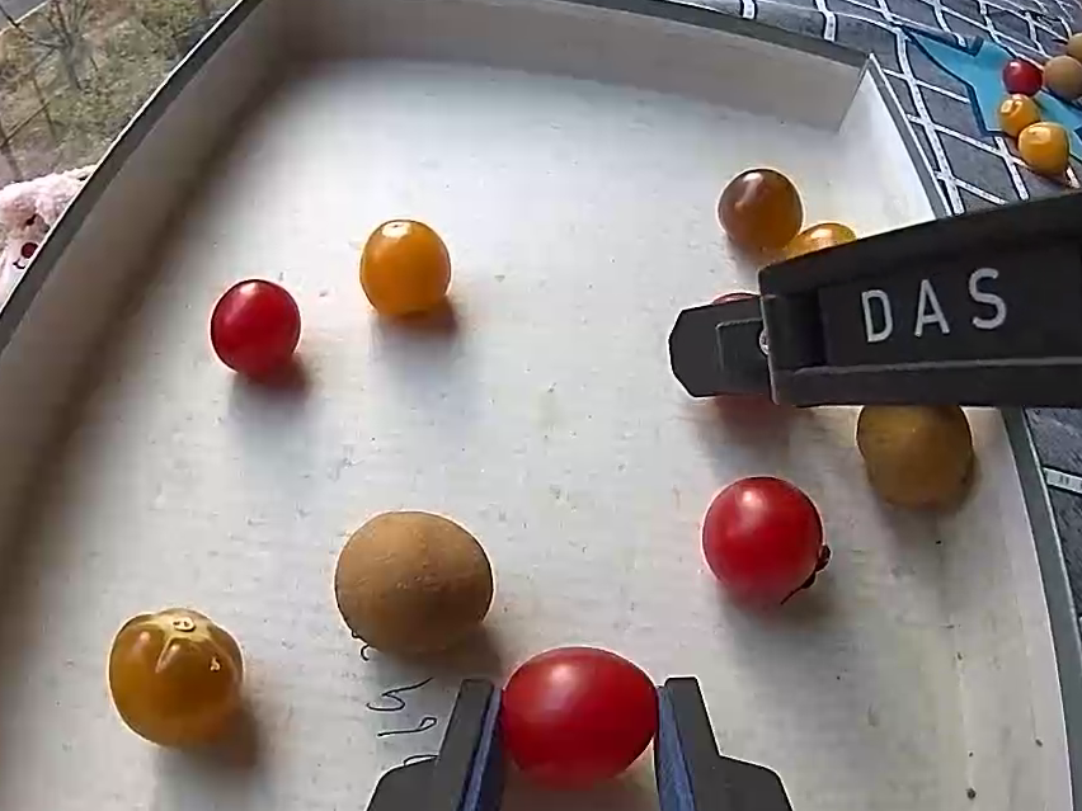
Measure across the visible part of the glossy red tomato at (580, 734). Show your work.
True size ≈ 2.2 cm
Opposite edges: (580, 646), (580, 788)
Apparent size = 788 − 646 = 142 px
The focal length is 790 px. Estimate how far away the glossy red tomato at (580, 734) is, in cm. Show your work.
Depth = focal length × true size ÷ apparent size = 790 × 2.2 ÷ 142 = 12.2 cm
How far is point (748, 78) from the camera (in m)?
0.238
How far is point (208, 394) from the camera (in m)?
0.157
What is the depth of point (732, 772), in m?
0.099
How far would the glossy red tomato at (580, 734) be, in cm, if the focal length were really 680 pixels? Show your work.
Depth = focal length × true size ÷ apparent size = 680 × 2.2 ÷ 142 = 10.5 cm
